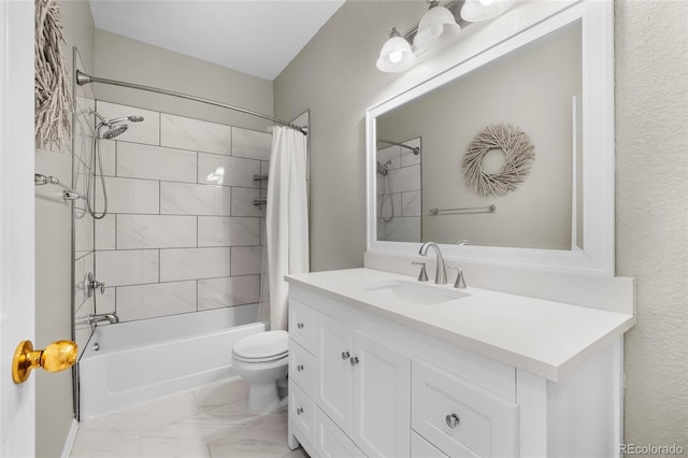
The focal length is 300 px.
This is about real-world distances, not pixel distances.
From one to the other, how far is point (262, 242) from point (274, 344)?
1277mm

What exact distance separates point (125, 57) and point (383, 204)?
2.38 meters

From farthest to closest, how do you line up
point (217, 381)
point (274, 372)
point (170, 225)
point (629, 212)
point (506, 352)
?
point (170, 225) → point (217, 381) → point (274, 372) → point (629, 212) → point (506, 352)

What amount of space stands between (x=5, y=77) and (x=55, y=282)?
130cm

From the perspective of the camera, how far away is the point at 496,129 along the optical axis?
3.99 ft

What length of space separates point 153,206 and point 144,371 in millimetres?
1271

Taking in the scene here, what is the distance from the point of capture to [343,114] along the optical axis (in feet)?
6.70

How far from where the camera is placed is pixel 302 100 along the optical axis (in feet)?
8.37

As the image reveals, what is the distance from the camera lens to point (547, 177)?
3.48 ft

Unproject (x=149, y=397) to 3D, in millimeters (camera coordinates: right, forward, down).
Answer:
(-1244, 1949, 1078)

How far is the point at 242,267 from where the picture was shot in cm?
293

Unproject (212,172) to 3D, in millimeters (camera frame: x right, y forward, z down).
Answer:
(-1202, 2775, -515)

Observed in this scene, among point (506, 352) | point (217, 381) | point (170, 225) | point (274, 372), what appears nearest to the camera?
point (506, 352)

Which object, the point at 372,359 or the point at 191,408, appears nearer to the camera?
the point at 372,359

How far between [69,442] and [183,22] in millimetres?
2667

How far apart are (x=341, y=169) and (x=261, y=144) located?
4.38 ft

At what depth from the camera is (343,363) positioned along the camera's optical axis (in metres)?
1.17

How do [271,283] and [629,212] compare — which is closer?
[629,212]

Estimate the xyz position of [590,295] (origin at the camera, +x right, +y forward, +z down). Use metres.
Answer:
(0.75, 0.93, 0.20)

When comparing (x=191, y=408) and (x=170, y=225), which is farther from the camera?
(x=170, y=225)

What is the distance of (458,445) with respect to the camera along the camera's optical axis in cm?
75

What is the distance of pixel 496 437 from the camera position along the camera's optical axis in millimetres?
680

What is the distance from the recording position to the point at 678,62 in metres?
0.80
